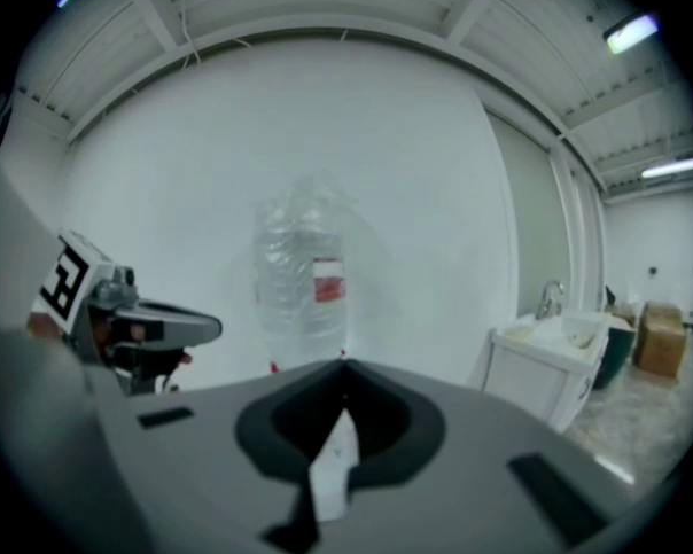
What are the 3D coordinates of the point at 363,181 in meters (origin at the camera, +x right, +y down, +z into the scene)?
(0.066, -0.374, 0.626)

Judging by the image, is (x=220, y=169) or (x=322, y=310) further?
(x=220, y=169)

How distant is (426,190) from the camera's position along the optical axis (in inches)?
25.93

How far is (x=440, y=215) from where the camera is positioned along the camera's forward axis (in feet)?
2.195

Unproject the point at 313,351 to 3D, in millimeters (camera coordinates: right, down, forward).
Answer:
(-79, 182, 396)

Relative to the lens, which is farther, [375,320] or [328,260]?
[375,320]

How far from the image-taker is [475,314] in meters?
0.710

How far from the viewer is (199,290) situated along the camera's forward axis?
0.568 m

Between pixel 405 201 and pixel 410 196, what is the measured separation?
32 millimetres

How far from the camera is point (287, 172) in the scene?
590 millimetres

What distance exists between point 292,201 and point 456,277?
2.322 feet

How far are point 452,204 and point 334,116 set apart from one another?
25.99 inches

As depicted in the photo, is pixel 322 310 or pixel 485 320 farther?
pixel 485 320

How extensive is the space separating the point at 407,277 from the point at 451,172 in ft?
1.826

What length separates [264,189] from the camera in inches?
22.95

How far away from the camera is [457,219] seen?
680 millimetres

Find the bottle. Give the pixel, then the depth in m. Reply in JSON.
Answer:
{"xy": [305, 279], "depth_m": 0.364}

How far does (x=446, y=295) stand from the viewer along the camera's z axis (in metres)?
0.685
